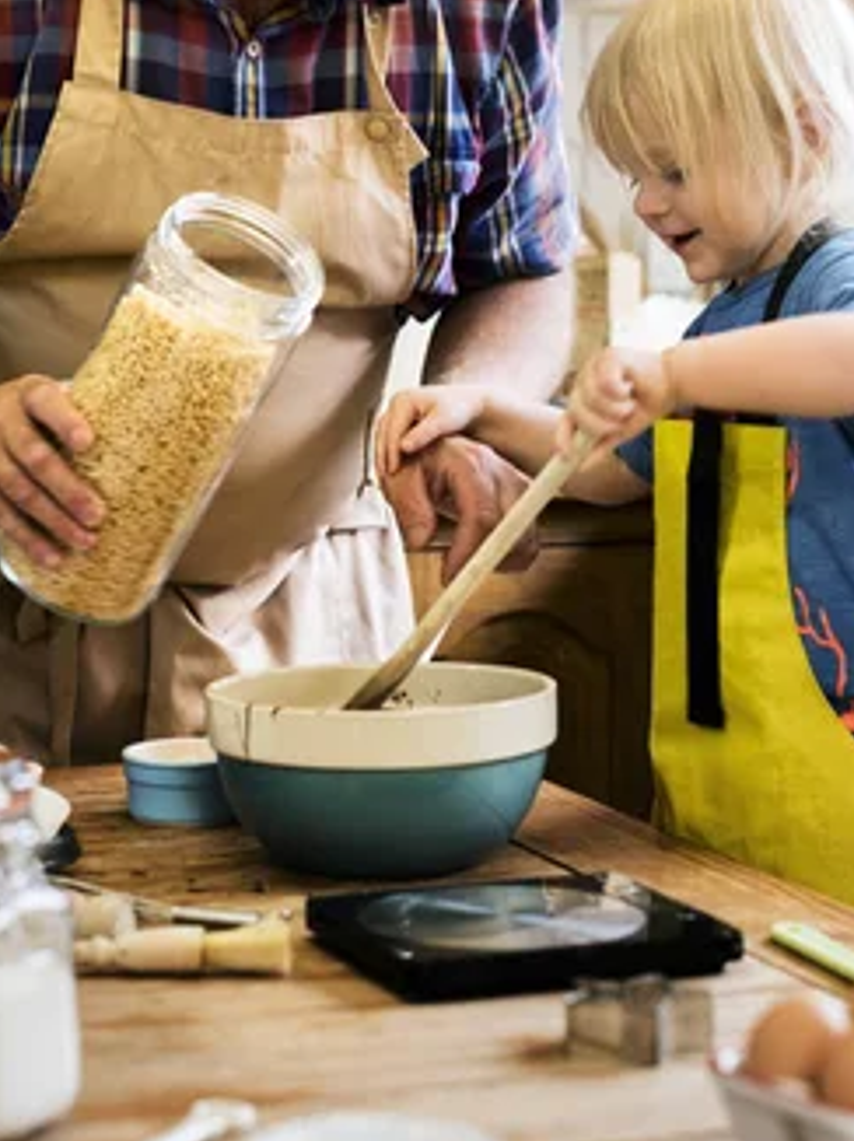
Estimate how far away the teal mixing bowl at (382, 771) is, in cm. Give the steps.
Edge pixels: (210, 745), (558, 732)
True size across the line of sight ≈ 16.4 cm
Apparent size = sqrt((558 - 210)^2 + (745 - 732)^2) = 348 px
Focal length ≈ 2470 px
Depth = focal length * true size / apparent size = 2470 * 16.4 / 348 = 116.4 cm
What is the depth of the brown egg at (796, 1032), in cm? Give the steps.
Edge pixels: (747, 1032), (846, 1032)
True size across the line of sight ≈ 3.1 cm
Apparent size = 846 - 747 = 99 px
Depth = focal length * true size / apparent size = 2470 * 3.1 / 99 = 77.3 cm
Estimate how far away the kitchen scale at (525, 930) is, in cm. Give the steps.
Edge pixels: (328, 955), (725, 921)
True size across the line of sight ≈ 16.6 cm
Apparent size = sqrt((725 - 328)^2 + (955 - 921)^2) = 398 px
Depth = focal length * true size / apparent size = 2470 * 16.6 / 398 = 103.0 cm
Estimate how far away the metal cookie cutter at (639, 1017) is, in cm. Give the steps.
Edge pixels: (565, 1022), (714, 1022)
True size across the line of sight ≈ 5.4 cm
Apparent size = 714 - 565 = 149 px
Depth = focal length * true size / apparent size = 2470 * 5.4 / 149 = 89.5 cm
